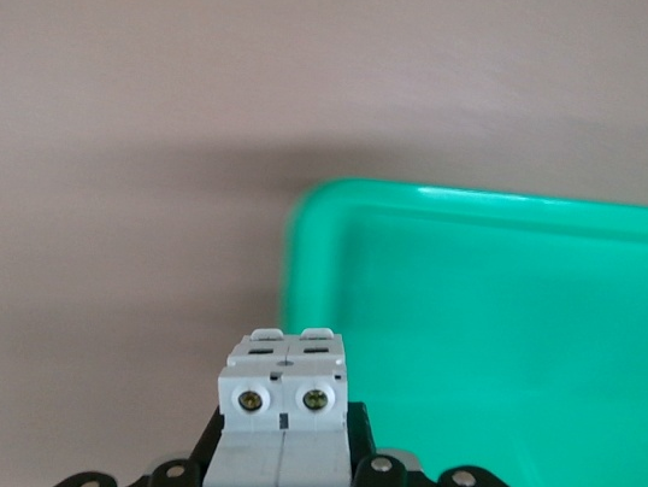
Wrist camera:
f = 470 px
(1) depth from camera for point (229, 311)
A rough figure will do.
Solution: Roughly 12 in.
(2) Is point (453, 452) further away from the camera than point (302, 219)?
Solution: yes
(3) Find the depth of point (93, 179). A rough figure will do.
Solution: I'd say 12 in.
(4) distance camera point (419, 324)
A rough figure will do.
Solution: Approximately 12 in.
